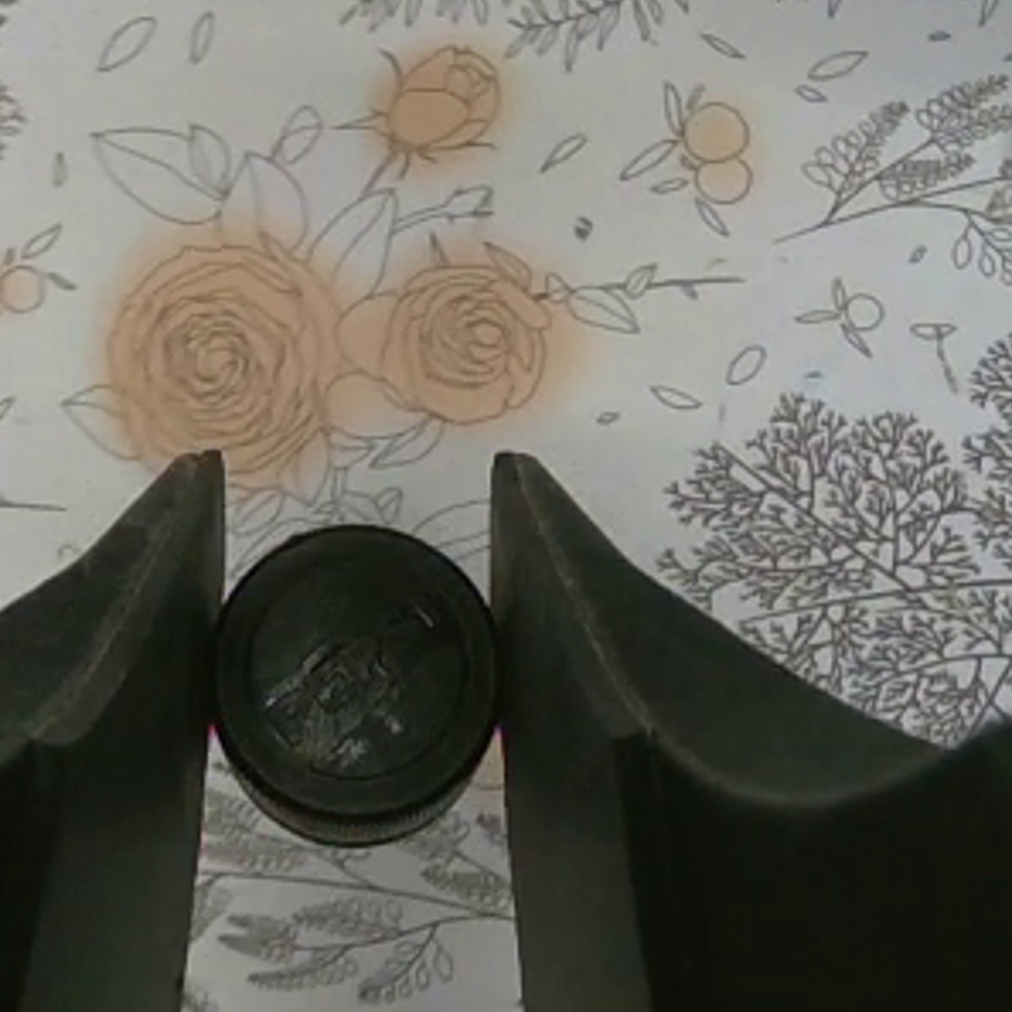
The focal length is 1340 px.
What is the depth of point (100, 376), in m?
0.228
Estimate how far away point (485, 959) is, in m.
0.214
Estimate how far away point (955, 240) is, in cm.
20.9
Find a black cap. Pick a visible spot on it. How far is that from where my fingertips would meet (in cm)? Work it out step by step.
Where the fingertips would meet: pixel (360, 490), depth: about 14.9 cm
Black cap: pixel (359, 659), depth: about 13.3 cm
Ahead = object depth - fingertip depth = 13.3 - 14.9 = -1.6 cm
Right of the fingertips: about 0.0 cm
Down from the fingertips: about 1.5 cm
Straight-line distance = sqrt(ahead^2 + right^2 + down^2) = sqrt((-1.6)^2 + 0.0^2 + 1.5^2) = 2.2 cm
